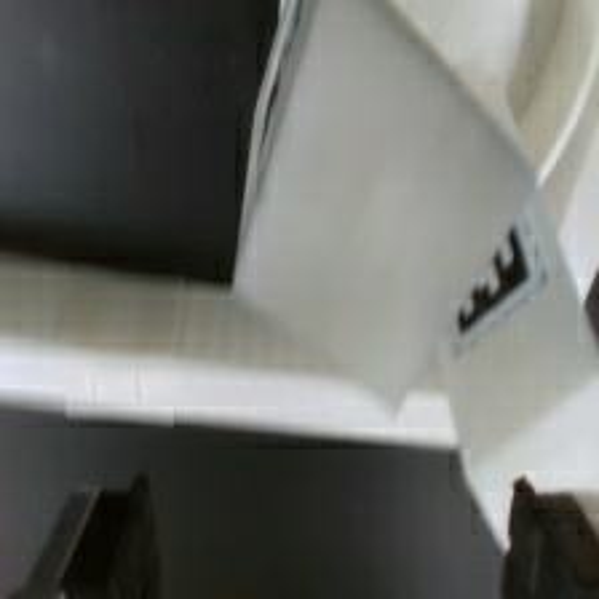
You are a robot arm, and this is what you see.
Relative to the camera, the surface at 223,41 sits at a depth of 167 millimetres.
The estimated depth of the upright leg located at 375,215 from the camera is 67 millimetres.
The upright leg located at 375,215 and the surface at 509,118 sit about 87 millimetres from each other.
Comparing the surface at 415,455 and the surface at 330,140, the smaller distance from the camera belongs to the surface at 330,140.
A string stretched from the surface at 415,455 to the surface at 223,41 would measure 183 millimetres.
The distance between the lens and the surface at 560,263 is 109 millimetres.
